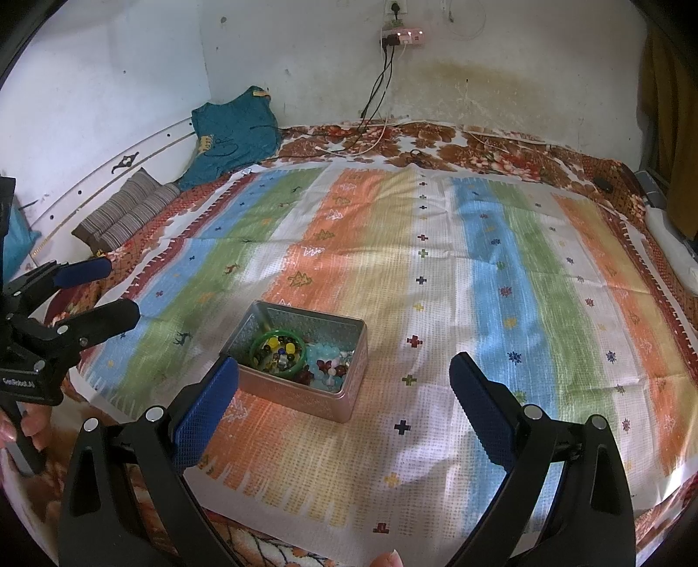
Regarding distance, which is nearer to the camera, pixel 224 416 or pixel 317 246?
pixel 224 416

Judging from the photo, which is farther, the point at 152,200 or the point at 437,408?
the point at 152,200

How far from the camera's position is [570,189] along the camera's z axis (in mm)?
631

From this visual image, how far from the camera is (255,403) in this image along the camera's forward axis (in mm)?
280

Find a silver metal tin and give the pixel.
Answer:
(349, 345)

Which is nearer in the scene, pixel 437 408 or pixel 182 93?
pixel 437 408

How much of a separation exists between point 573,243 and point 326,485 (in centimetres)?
65.5

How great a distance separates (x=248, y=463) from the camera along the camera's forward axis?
0.216 metres

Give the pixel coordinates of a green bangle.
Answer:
[279, 345]

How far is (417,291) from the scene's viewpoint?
0.393m

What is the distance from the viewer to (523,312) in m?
0.341

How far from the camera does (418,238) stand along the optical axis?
480 millimetres

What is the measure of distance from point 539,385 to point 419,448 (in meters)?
0.175

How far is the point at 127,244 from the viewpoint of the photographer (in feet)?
1.960

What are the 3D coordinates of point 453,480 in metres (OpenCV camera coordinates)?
(0.102, 0.189, 0.195)

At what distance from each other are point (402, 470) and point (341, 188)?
622 mm

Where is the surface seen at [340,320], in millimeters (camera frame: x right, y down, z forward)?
(-9, 38, 288)

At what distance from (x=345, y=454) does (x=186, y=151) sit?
1309 millimetres

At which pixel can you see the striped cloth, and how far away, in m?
[502,284], 0.383 m

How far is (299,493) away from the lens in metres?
0.195
